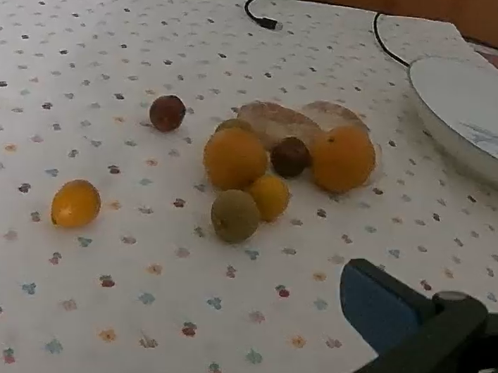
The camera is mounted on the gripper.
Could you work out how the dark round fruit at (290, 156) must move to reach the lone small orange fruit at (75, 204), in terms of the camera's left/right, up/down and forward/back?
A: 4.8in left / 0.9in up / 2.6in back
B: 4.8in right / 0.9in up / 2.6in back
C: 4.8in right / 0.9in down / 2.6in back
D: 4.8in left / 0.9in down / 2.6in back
D
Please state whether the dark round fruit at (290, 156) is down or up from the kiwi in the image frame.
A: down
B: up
B
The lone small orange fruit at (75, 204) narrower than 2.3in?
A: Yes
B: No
A
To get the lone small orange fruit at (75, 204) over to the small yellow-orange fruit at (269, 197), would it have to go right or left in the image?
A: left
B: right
B
